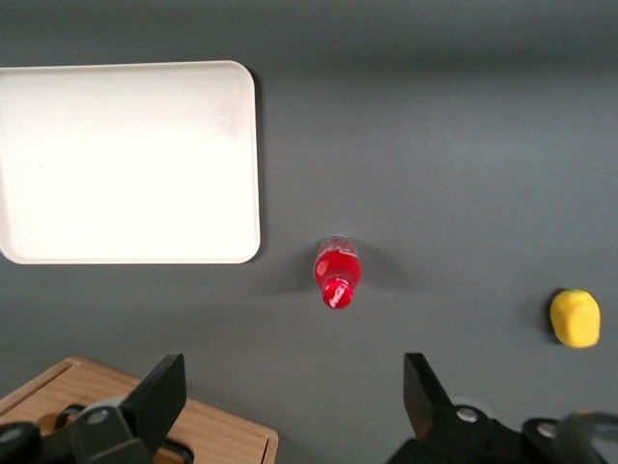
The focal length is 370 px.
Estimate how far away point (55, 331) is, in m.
0.55
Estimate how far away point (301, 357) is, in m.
0.54
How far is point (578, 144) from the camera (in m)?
0.48
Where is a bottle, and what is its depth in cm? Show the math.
Position in the image: (338, 265)
Edges: (314, 272), (360, 272)
Size in pixels = 360 - 314 = 46 px
Real size ≈ 4.9 cm
Distance from the camera = focal length × real size / size in pixels = 370 × 4.9 / 46 = 39.4 cm
